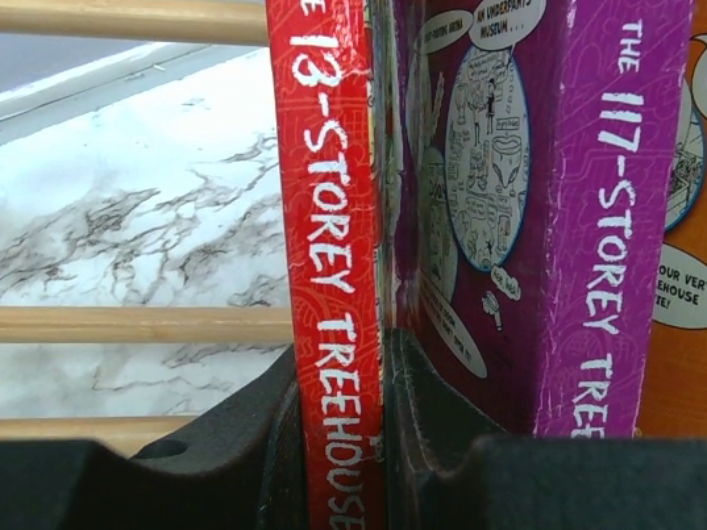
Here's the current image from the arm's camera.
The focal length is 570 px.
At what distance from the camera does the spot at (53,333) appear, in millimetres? 233 millimetres, roughly.
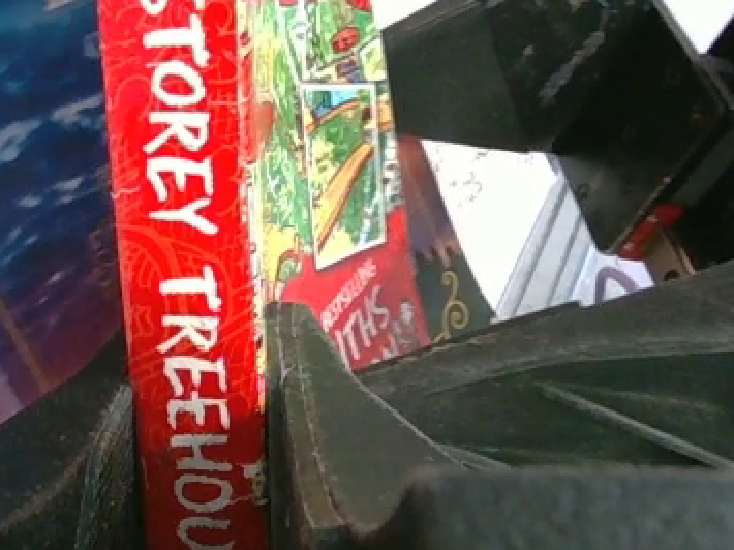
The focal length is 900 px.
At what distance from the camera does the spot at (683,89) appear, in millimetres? 212 millimetres, roughly.
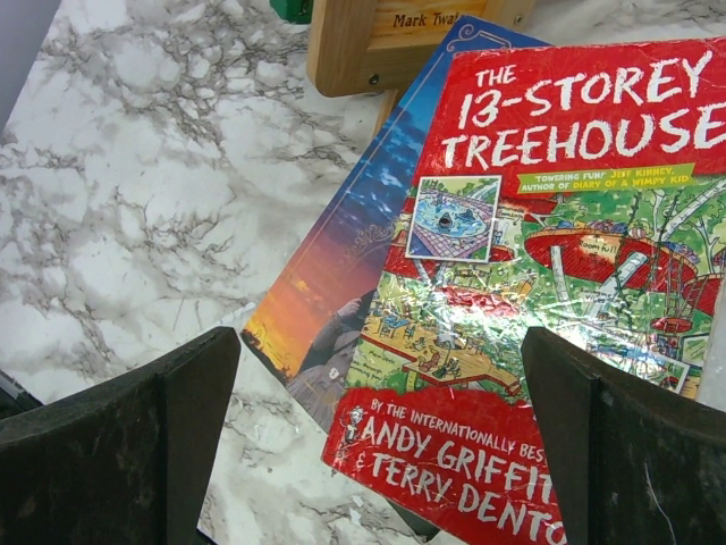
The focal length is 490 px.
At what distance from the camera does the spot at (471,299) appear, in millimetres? 193 millimetres, roughly.
